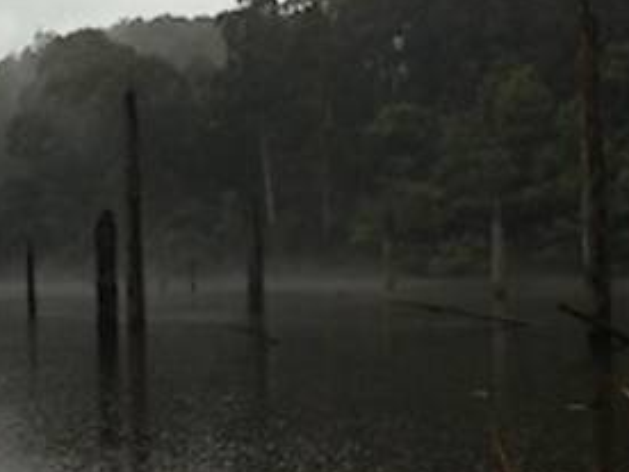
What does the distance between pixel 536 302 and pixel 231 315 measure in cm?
1088

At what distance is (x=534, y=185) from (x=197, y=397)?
54211 mm

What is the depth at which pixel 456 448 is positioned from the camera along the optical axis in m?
16.3

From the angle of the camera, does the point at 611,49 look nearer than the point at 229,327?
No

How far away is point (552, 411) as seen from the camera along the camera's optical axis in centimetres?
1863

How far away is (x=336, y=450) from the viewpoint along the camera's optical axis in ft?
53.9

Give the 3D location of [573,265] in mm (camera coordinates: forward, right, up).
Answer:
(72264, 13011, -1490)

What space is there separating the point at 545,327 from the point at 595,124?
9.95m

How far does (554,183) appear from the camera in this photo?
7323 cm

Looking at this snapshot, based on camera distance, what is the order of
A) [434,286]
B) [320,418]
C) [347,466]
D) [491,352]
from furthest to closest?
1. [434,286]
2. [491,352]
3. [320,418]
4. [347,466]

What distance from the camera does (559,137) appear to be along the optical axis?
246 feet

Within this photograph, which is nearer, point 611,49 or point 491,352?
point 491,352

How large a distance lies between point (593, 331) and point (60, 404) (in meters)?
11.2

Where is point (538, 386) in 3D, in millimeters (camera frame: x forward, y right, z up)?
(21902, 3417, -2287)

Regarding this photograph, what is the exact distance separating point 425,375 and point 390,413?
530 cm

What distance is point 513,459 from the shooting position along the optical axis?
47.8 ft

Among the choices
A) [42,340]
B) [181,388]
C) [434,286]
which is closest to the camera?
[181,388]

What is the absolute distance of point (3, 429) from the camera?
19.4 m

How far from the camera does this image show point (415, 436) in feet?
56.9

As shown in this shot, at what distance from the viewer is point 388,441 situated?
17.0 meters

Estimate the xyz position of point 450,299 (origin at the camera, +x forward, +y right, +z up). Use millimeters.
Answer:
(53389, 5031, -2363)

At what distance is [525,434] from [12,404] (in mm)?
9081

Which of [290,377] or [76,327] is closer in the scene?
[290,377]
